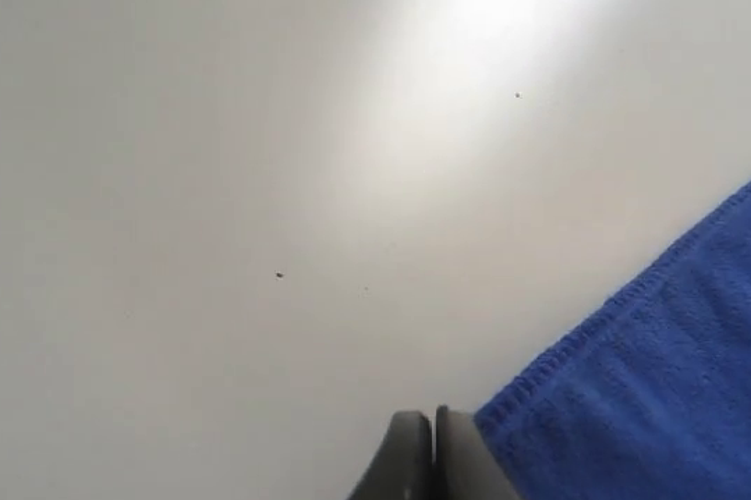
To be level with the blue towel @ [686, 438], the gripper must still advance 0.07 m.
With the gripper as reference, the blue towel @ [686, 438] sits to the right.
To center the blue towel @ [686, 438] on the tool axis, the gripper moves 0.07 m right and 0.04 m down.
